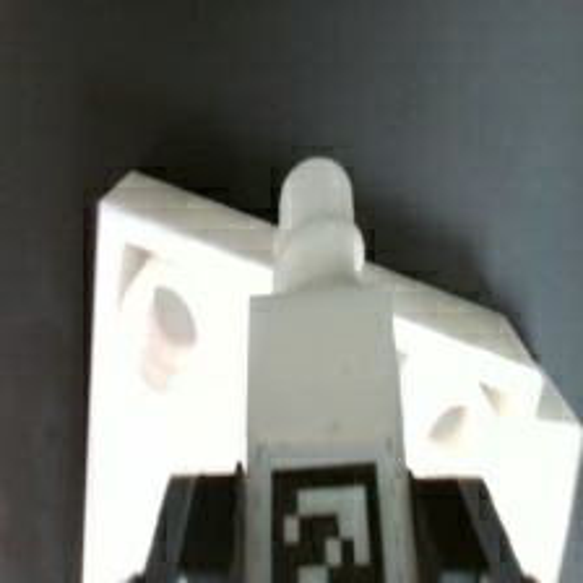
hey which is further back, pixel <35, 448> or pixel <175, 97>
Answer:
pixel <35, 448>
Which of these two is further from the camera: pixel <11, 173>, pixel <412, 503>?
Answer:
pixel <11, 173>
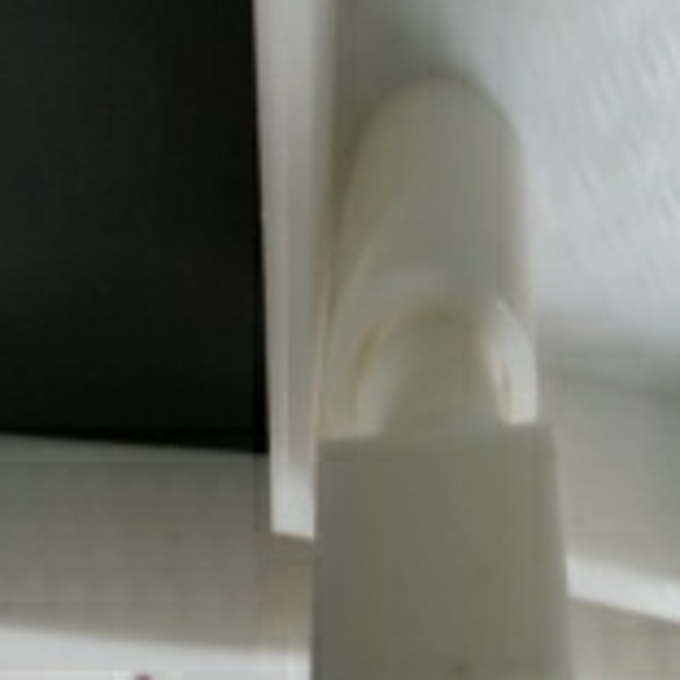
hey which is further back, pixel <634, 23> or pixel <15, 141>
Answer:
pixel <15, 141>
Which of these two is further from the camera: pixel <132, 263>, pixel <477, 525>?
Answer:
pixel <132, 263>
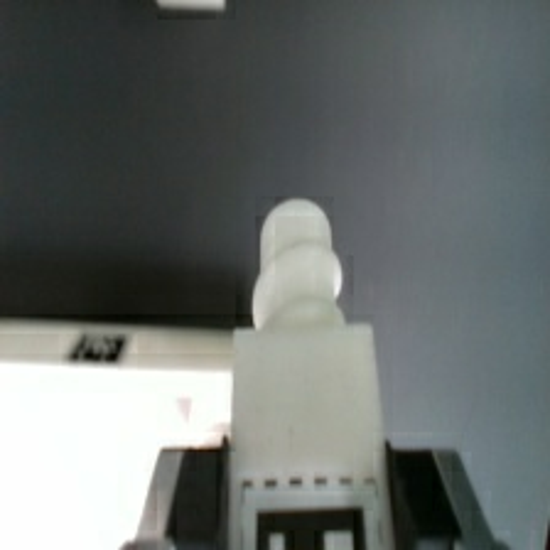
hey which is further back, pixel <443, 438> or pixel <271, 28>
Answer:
pixel <443, 438>
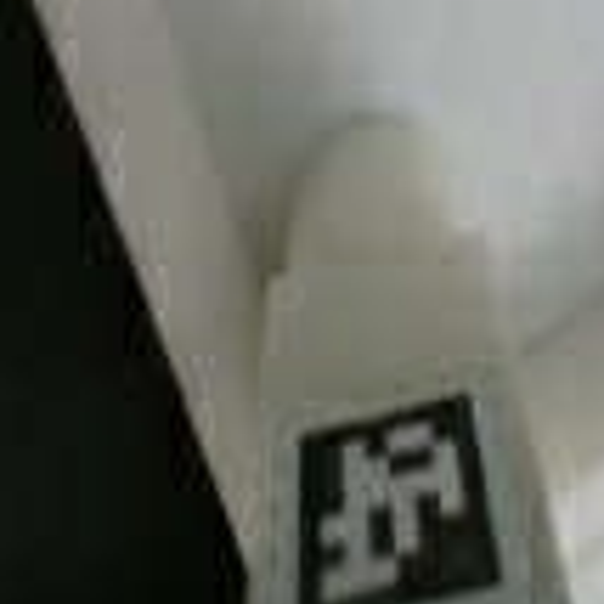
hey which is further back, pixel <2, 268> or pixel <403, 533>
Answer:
pixel <2, 268>
